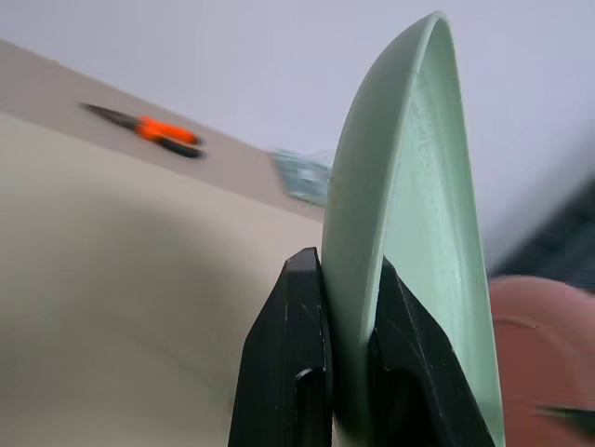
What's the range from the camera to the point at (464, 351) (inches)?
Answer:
about 8 inches
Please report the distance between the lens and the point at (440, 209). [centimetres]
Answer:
about 21 centimetres
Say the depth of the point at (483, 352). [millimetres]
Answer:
about 221 millimetres
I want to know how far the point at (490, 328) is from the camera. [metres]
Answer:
about 0.23 metres
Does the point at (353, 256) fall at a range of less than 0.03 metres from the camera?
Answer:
no
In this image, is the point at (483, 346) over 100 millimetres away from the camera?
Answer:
yes
